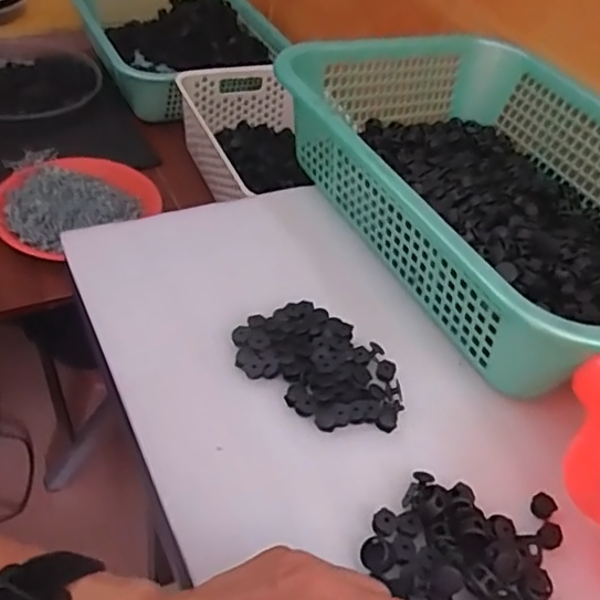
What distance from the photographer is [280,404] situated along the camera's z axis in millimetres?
438

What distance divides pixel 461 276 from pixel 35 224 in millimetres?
545

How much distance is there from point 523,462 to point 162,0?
1099mm

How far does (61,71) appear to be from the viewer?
100.8 centimetres

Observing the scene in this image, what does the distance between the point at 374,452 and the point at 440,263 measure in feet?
0.441

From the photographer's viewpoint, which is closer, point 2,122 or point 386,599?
point 386,599

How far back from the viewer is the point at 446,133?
0.660 m

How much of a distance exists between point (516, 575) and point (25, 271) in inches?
24.19

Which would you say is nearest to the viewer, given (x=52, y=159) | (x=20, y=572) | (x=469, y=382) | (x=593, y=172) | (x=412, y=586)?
(x=20, y=572)

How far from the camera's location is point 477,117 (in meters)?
0.715

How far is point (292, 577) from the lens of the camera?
0.297 metres

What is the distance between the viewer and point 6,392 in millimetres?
1202

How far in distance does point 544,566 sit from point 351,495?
0.111 meters

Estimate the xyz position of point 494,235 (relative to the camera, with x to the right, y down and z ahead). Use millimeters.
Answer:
(159, -53, 539)

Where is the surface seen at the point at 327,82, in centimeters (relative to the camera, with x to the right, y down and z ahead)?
(2.6, -20.6, 62.2)

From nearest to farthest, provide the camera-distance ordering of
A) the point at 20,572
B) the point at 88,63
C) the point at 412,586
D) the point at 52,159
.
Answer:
the point at 20,572 → the point at 412,586 → the point at 52,159 → the point at 88,63

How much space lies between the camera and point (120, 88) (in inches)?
38.59

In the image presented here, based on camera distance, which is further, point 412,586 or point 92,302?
point 92,302

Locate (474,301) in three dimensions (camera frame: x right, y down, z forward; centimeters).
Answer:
(11.4, 0.0, 43.3)

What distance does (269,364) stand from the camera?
1.470ft

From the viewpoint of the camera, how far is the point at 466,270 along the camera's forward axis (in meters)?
0.429

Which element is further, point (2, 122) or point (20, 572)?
point (2, 122)

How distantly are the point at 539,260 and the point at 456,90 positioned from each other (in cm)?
27.0
